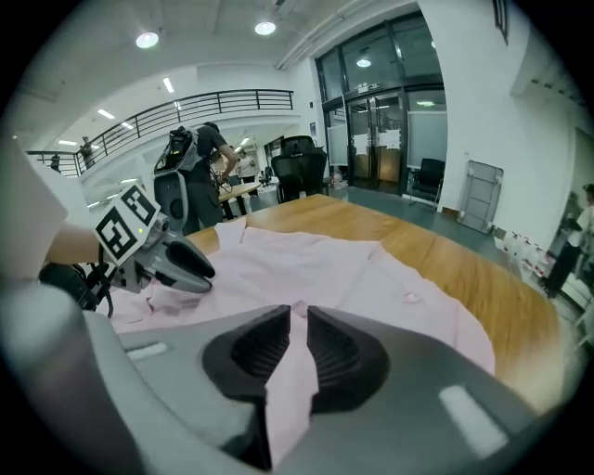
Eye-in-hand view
camera-to-pixel 283,261 distance: 0.30 m.
measured depth of pixel 332,175: 4.20 m.
straight-line distance pixel 309,229 to pixel 283,261: 0.15 m.
distance pixel 399,145 to pixel 383,138: 0.44 m.
estimated depth of pixel 309,229: 0.41 m.
range delta pixel 277,114 minus pixel 286,232: 3.39 m.
pixel 332,175 to pixel 286,232 dist: 4.42 m.
estimated depth of pixel 399,145: 2.43 m.
